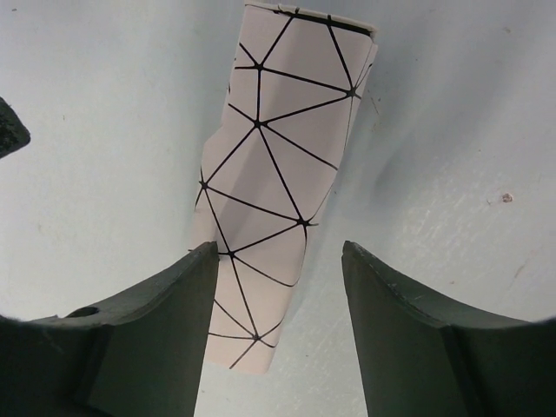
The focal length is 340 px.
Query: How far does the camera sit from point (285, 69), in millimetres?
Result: 125 millimetres
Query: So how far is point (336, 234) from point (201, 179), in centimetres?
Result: 7.1 centimetres
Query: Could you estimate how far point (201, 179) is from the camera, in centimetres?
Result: 15.1 centimetres
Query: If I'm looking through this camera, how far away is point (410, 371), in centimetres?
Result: 7.2 centimetres
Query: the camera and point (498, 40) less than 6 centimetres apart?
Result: no
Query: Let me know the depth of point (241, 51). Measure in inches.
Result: 5.1 inches
